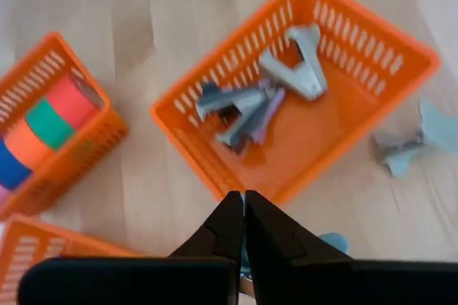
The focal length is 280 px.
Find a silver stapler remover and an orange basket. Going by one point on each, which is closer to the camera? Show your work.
Silver stapler remover: at (304, 79), depth ≈ 21.9 cm
Orange basket: at (377, 63), depth ≈ 19.5 cm
Depths: 19.5 < 21.9
Closer to the camera: orange basket
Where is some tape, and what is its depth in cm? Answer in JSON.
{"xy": [10, 173], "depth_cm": 22.0}
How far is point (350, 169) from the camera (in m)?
0.21
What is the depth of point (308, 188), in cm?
21.5
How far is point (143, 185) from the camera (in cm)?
25.4
